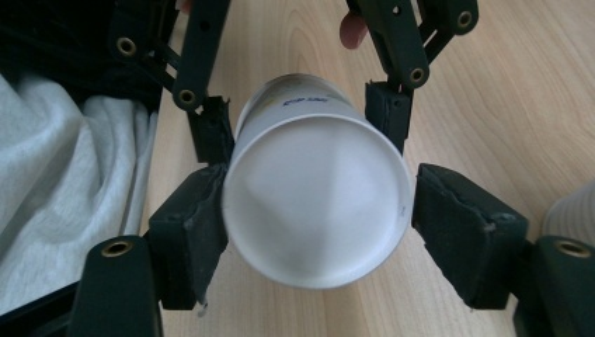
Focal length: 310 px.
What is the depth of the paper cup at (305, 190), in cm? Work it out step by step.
True span ≈ 4.7 cm
Opposite edges: (241, 253), (372, 126)
Span in pixels = sqrt((372 - 241)^2 + (253 - 126)^2) = 182 px
Depth = focal length * true span / span in pixels = 310 * 4.7 / 182 = 8.0 cm
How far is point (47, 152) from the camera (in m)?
0.194
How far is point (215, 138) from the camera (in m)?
0.111
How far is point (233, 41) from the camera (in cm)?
29.7
